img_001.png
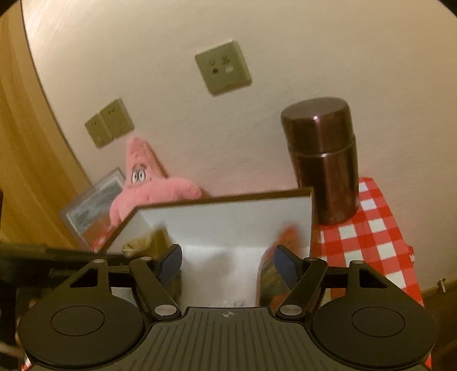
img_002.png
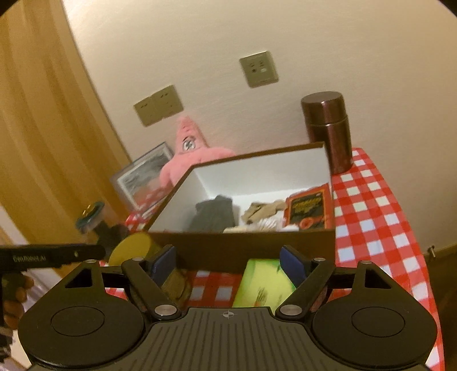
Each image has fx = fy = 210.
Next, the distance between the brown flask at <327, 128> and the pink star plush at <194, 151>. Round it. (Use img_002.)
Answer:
36 cm.
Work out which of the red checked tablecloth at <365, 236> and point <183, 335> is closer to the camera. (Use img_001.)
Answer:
Point <183, 335>.
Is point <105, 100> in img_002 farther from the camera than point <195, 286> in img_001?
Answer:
Yes.
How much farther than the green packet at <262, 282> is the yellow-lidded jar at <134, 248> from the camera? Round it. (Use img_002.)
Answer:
7 cm.
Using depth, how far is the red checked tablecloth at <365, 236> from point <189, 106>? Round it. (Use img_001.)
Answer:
41 cm.
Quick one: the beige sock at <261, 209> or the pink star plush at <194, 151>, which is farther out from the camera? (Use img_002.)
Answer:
The pink star plush.
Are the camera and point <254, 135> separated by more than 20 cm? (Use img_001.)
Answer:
Yes.
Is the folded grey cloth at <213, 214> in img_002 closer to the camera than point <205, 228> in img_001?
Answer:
No.
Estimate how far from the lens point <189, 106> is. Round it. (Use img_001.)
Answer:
41 cm.
